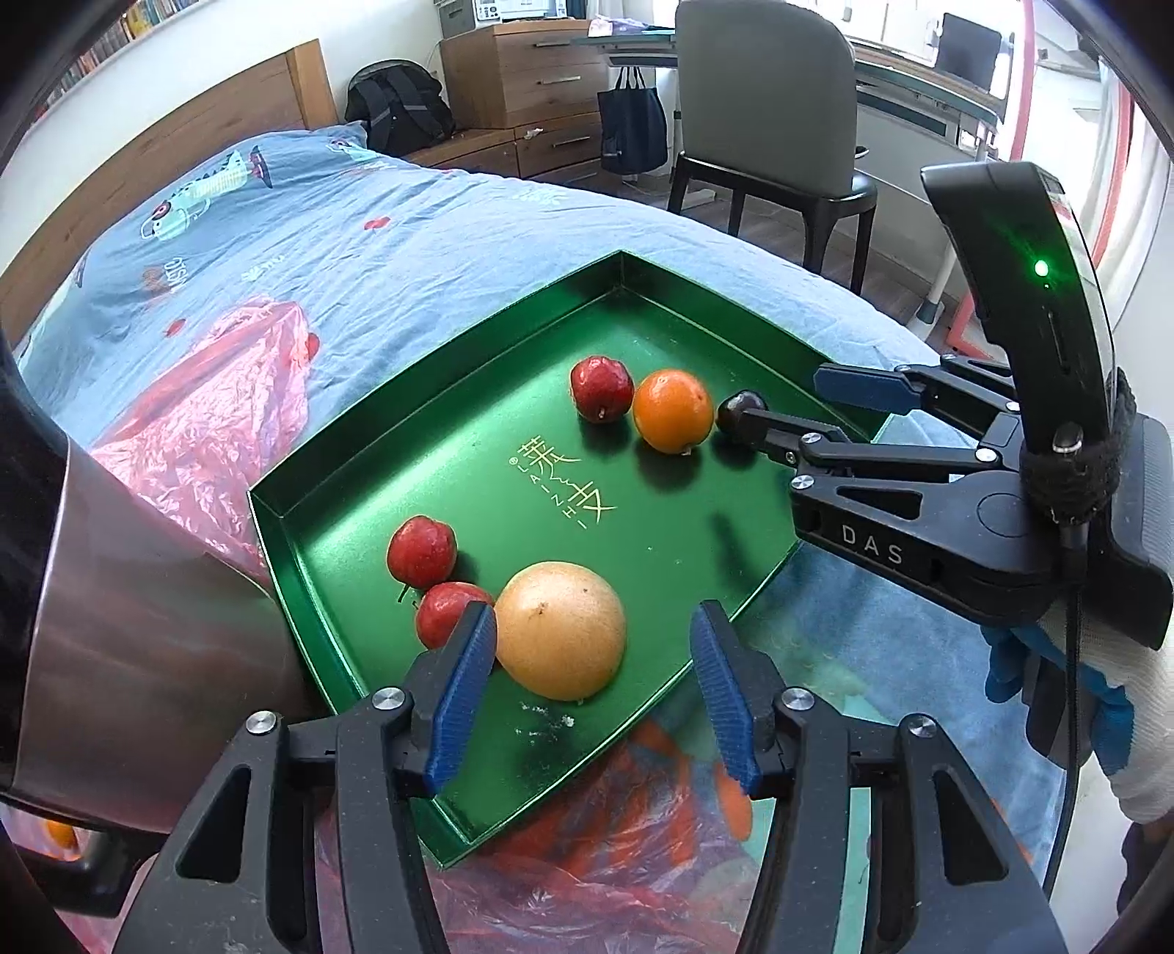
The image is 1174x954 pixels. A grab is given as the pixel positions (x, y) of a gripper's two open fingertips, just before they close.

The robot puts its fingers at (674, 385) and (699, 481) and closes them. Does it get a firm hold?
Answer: Yes

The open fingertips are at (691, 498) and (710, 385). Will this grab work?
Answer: Yes

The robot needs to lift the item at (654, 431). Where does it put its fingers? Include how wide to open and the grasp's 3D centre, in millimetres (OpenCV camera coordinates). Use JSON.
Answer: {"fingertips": [[613, 423], [730, 437]], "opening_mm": 61, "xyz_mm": [42, -34, 225]}

